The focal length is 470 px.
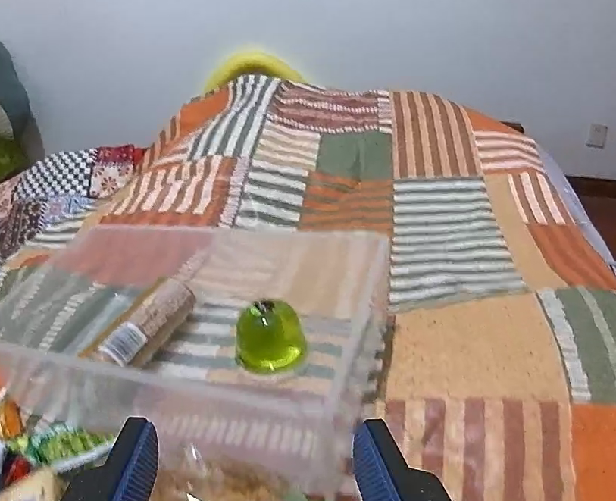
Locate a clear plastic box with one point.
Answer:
(191,399)

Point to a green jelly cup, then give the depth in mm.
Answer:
(270,337), 301 mm

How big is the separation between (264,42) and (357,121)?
911 millimetres

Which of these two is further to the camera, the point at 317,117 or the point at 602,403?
the point at 317,117

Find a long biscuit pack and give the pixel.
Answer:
[149,322]

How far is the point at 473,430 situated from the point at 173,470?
166 mm

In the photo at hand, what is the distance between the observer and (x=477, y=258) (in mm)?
446

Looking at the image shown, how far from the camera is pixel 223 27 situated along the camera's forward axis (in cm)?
142.5

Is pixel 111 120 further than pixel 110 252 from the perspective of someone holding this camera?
Yes

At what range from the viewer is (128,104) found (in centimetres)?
158.5

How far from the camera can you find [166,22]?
4.629 feet

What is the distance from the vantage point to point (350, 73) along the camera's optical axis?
150.3cm

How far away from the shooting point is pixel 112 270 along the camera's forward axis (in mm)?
388

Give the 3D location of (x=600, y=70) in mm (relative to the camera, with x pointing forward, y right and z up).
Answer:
(1368, 1064, 682)

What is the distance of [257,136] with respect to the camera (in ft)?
2.166

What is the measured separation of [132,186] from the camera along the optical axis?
0.655 m

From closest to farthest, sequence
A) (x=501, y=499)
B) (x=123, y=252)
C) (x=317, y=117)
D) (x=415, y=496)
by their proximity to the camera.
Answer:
1. (x=415, y=496)
2. (x=501, y=499)
3. (x=123, y=252)
4. (x=317, y=117)

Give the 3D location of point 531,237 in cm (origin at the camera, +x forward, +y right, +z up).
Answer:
(46.9, 24.2, 2.1)

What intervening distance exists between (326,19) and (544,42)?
74.4cm

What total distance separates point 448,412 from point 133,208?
0.479 m
